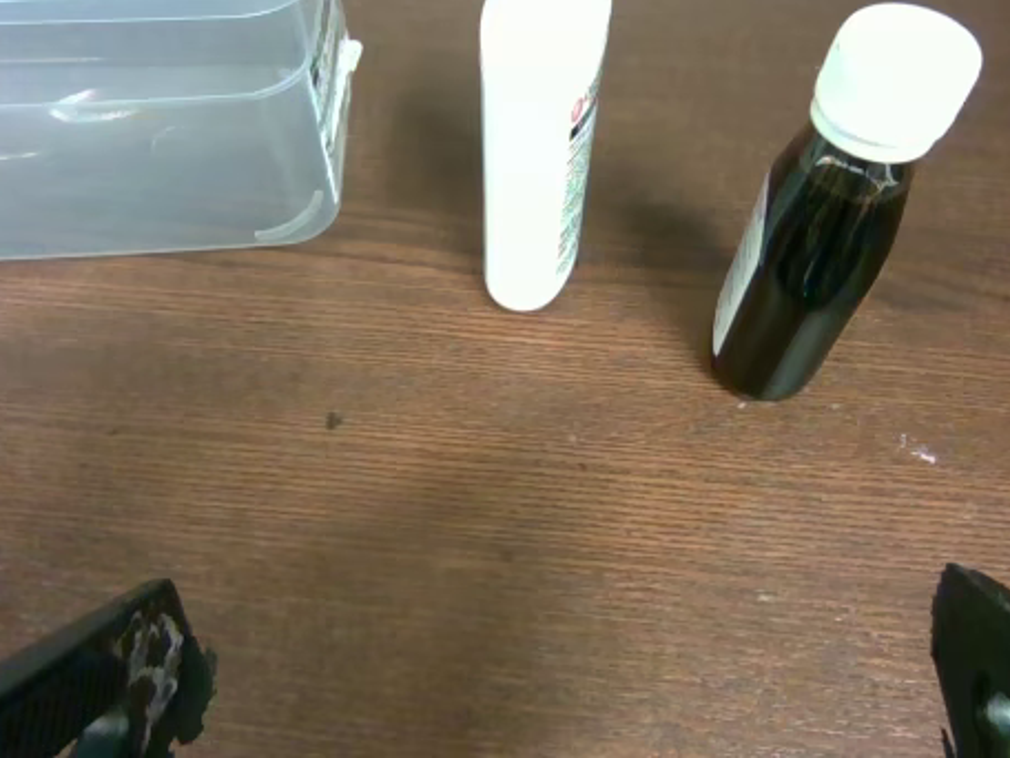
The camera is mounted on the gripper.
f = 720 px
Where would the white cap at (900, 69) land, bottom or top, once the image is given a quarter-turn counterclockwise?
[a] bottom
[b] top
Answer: b
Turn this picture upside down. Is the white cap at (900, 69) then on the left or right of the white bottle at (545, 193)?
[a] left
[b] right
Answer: a
